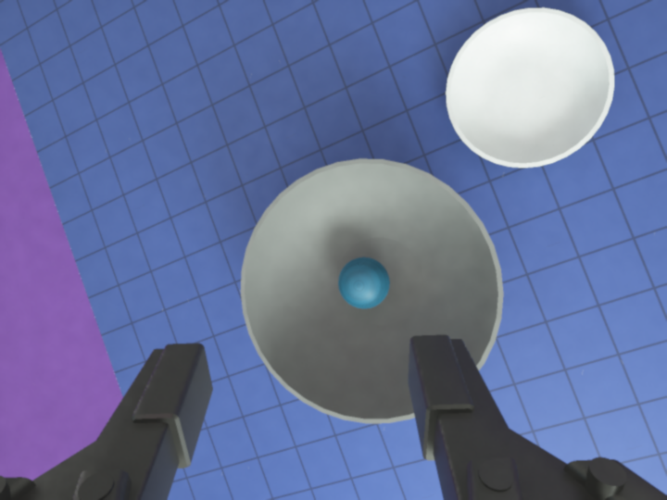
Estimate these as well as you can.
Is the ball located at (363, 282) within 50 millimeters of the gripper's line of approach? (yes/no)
no

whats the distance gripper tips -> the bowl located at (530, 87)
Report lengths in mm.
327 millimeters

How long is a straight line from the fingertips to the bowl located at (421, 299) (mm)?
290 millimeters

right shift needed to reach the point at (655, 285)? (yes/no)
yes

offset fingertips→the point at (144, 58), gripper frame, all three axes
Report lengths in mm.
left by 165 millimeters, up by 18 millimeters, forward by 390 millimeters

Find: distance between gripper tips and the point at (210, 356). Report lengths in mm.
356 millimeters

